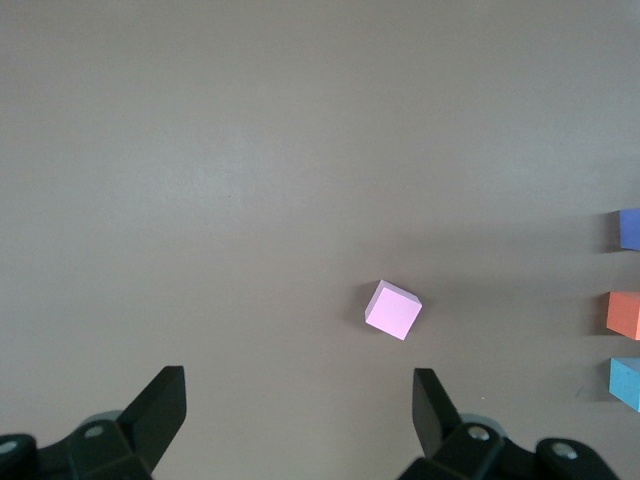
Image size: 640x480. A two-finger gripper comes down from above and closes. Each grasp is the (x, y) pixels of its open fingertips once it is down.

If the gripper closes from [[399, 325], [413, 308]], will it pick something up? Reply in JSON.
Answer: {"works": false, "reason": "too_narrow"}

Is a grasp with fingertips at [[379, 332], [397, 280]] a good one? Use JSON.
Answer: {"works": true}

